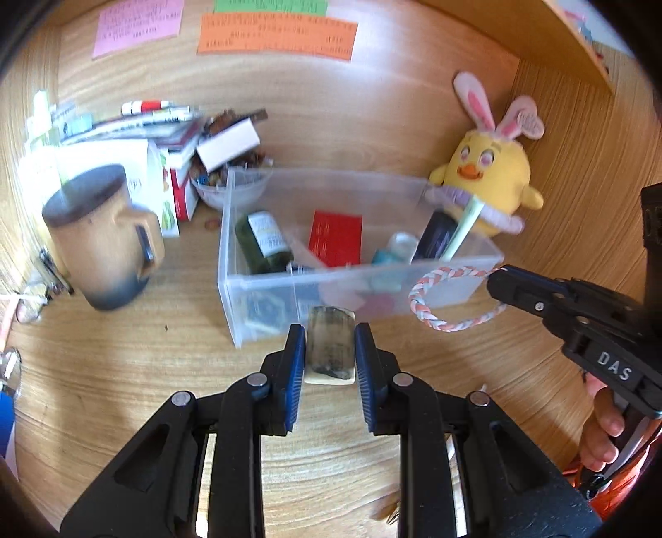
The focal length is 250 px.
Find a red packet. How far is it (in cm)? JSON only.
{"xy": [334, 243], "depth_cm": 26.7}
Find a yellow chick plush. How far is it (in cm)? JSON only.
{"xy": [488, 166], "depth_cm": 29.8}
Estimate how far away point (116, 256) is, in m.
0.154
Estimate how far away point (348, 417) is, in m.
0.163
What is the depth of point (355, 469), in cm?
13.4
